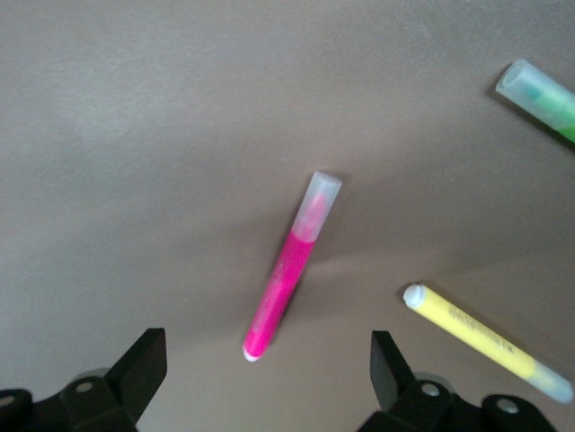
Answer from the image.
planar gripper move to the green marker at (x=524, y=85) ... 11.6 centimeters to the right, then 12.3 centimeters up
